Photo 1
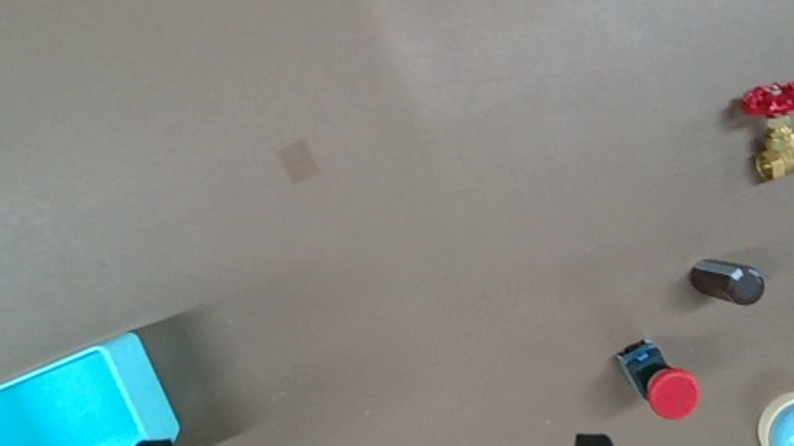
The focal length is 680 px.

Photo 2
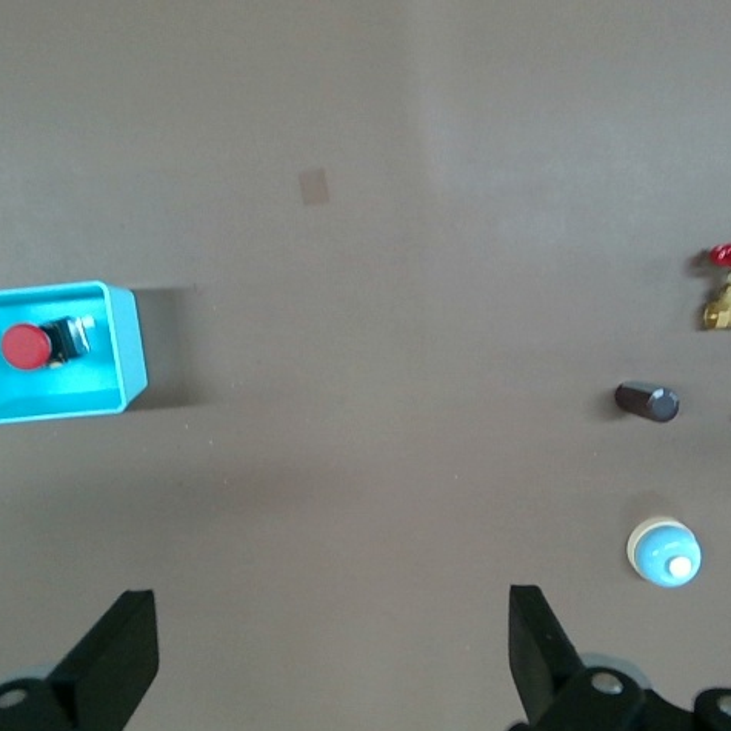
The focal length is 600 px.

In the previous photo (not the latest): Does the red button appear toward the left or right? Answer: Right
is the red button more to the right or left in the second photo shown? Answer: Left
